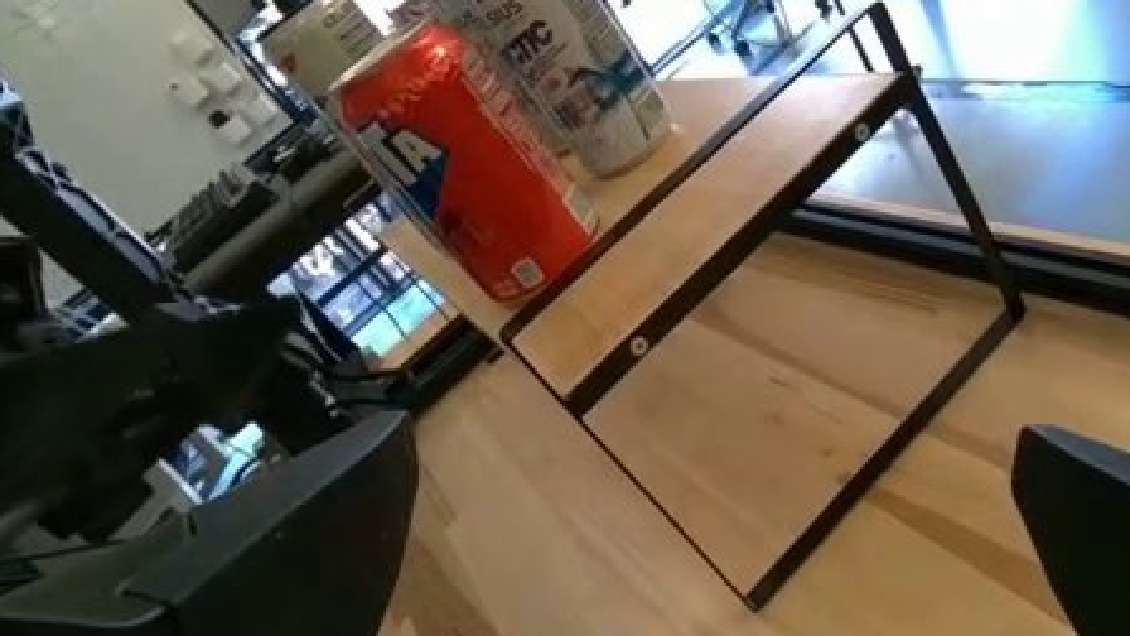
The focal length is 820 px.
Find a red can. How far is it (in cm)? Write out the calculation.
Pixel: (422, 102)
Edge pixels: (376, 51), (558, 274)
Size in the image = √((558 − 376)² + (274 − 51)²) = 288 px
True size ≈ 11.9 cm
Distance from the camera = focal length × true size ÷ size in the image = 820 × 11.9 ÷ 288 = 33.9 cm
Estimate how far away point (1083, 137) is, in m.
2.017
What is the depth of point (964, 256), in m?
0.450
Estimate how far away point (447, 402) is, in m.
0.698
